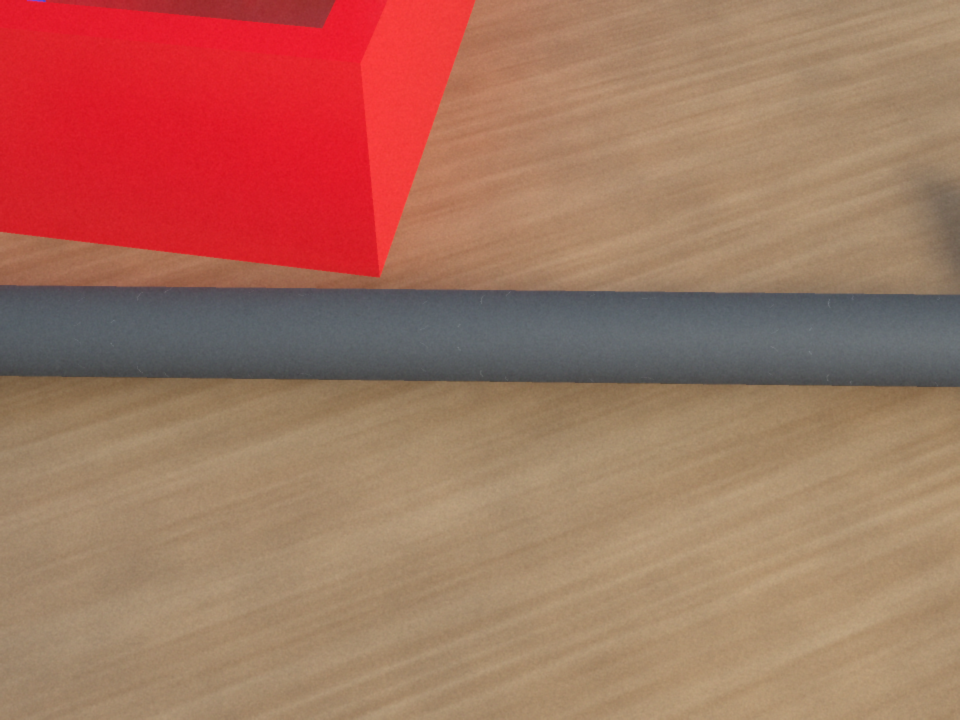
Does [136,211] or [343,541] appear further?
[136,211]

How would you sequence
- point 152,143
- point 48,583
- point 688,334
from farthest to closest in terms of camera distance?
point 152,143
point 688,334
point 48,583

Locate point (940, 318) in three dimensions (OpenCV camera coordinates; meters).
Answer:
(0.119, -0.011, 0.336)

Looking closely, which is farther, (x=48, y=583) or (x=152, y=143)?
(x=152, y=143)

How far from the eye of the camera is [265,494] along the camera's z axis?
13.01 inches

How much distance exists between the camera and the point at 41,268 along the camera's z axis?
15.34 inches

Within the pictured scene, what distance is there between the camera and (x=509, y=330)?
33.7 centimetres

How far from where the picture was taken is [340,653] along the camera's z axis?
0.981ft

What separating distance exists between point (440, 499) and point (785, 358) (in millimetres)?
97

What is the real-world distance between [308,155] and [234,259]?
0.168 feet

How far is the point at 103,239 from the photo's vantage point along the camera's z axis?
0.395 metres

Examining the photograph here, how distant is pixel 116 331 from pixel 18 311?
0.027m

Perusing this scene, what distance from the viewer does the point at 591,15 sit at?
48.2 cm

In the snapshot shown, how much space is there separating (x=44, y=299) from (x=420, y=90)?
13.6 cm

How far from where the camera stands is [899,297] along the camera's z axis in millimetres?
343

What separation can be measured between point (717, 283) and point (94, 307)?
177mm

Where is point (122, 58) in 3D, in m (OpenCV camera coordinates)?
(-0.095, -0.080, 0.344)

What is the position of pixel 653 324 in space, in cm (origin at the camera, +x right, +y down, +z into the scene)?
(4.5, -0.9, 33.7)

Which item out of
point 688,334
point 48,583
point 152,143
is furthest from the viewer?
point 152,143

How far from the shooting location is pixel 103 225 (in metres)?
0.391

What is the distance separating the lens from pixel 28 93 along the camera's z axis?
14.11 inches

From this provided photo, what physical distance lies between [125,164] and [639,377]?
0.158 meters

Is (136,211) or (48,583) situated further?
(136,211)
